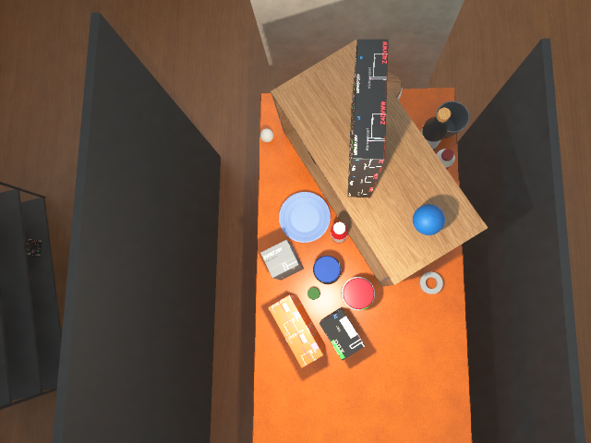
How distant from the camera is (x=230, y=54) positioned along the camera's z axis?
6.940 ft

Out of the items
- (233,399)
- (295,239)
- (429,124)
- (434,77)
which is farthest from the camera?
(434,77)

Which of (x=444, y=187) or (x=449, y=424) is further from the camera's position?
(x=449, y=424)

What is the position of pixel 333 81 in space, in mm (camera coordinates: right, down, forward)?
(91, -331, 1051)

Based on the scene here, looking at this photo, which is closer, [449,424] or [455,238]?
[455,238]

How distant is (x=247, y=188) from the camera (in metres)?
2.003

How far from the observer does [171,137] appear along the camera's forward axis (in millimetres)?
1420

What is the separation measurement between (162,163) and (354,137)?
79.7cm

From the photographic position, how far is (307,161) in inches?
51.02

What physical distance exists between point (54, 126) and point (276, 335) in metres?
1.623

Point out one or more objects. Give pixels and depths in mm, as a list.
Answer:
- box (298, 329): 1029 mm
- ball (428, 220): 915 mm
- bottle (436, 127): 1114 mm
- plate (304, 217): 1282 mm

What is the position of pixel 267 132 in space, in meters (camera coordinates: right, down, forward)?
(-0.082, -0.260, 1.296)

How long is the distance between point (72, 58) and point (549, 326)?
2299mm

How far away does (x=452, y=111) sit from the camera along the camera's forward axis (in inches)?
49.25

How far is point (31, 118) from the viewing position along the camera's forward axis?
2.154m

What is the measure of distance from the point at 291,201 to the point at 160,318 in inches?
20.70

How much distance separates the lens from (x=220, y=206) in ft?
6.565

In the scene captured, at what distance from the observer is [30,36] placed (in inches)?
87.73
